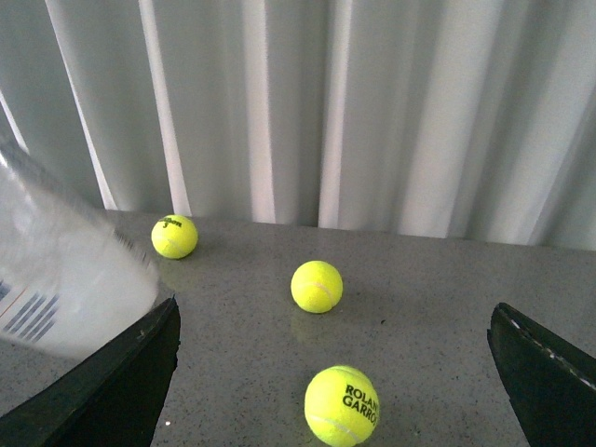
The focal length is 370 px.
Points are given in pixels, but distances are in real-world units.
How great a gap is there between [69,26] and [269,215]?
420 millimetres

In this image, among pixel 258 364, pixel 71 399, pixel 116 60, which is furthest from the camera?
pixel 116 60

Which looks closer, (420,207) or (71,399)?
(71,399)

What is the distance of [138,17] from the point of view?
0.549 meters

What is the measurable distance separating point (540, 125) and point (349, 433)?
531 millimetres

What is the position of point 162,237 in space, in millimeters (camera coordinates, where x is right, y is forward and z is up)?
(-204, 555, -15)

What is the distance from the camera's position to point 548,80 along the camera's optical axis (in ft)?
1.745

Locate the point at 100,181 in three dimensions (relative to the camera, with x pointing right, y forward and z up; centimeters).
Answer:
(-36.7, 68.2, 8.7)

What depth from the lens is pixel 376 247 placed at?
24.99 inches

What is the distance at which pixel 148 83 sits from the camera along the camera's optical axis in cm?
60.2

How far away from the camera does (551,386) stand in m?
0.078

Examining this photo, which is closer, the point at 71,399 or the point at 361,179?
the point at 71,399

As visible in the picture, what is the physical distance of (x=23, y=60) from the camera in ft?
1.942

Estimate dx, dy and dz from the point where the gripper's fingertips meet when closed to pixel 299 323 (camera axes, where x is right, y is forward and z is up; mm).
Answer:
(-7, 374, -100)

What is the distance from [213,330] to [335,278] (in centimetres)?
16.6

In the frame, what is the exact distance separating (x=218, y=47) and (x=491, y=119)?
0.440 metres

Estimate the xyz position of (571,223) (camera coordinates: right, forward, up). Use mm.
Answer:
(488, 657, 7)

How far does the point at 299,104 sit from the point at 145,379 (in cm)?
56.0

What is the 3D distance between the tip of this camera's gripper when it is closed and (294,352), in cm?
35.6

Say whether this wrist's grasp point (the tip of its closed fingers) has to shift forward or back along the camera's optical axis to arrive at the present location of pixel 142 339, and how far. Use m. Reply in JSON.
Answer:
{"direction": "back", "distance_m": 0.021}

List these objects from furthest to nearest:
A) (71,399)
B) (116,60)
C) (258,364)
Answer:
1. (116,60)
2. (258,364)
3. (71,399)

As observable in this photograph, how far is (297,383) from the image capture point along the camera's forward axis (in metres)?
0.398

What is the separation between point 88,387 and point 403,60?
1.915ft

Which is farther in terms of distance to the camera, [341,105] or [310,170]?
[310,170]

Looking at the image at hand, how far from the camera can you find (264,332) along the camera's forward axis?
459mm

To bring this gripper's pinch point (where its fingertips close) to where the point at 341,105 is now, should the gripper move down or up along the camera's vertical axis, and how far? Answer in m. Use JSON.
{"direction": "up", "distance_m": 0.208}

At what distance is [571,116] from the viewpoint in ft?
1.760
